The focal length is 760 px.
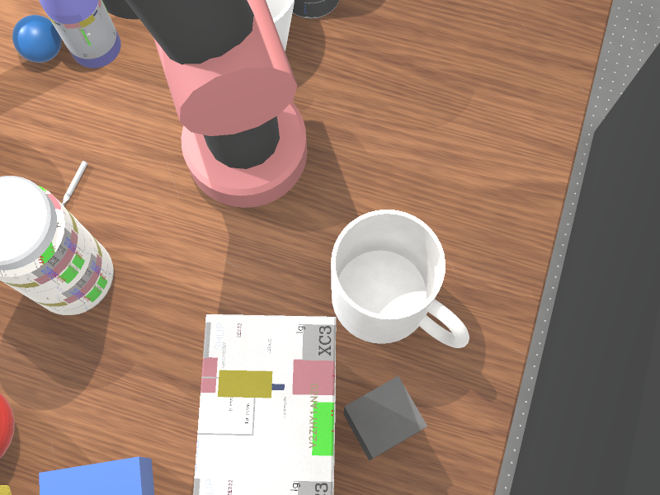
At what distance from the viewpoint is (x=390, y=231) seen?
56.5cm

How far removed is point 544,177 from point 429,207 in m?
0.101

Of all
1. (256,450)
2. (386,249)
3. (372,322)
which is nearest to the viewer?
(256,450)

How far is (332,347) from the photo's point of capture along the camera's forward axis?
1.048 feet

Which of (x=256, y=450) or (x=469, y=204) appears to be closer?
(x=256, y=450)

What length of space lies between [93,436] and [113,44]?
13.04 inches

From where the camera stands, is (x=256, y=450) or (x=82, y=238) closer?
(x=256, y=450)

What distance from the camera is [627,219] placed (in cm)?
117.8

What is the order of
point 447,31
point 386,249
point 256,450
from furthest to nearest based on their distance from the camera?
point 447,31 > point 386,249 > point 256,450

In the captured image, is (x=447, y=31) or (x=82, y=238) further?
(x=447, y=31)

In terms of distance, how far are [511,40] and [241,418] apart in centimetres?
48.6

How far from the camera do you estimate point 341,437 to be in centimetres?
57.2

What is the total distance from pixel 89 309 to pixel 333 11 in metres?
0.338

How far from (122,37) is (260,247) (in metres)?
0.236

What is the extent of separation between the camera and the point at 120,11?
67.4 cm

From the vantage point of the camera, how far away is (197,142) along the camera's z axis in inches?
23.93

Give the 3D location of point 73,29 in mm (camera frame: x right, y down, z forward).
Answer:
(-208, -176, 612)

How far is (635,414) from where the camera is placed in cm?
89.6

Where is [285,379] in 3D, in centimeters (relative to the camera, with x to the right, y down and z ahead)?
(-1.8, 5.5, 31.5)

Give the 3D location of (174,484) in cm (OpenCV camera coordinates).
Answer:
(-11.6, 17.6, 56.3)

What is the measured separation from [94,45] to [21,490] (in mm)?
361

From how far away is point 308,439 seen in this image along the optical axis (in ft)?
1.011

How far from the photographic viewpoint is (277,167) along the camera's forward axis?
1.972 feet
